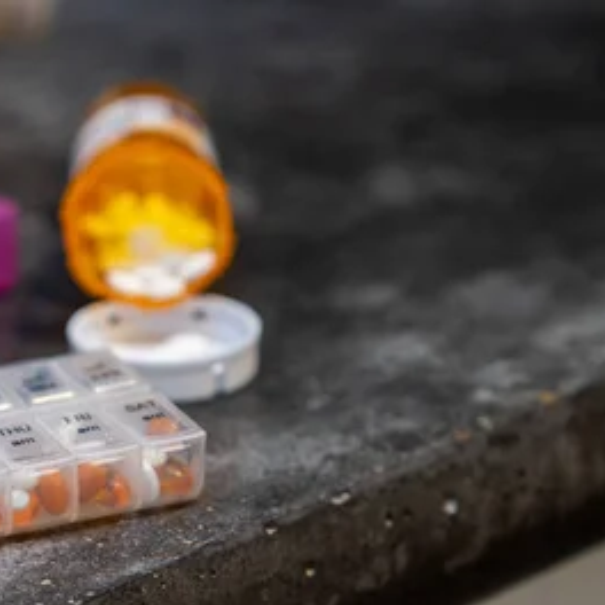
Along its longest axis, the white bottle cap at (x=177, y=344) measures 56 mm.
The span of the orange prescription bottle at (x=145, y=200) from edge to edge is 48 mm.
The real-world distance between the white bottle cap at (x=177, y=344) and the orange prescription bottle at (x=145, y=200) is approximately 46 mm.
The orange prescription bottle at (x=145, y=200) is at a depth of 842 mm.
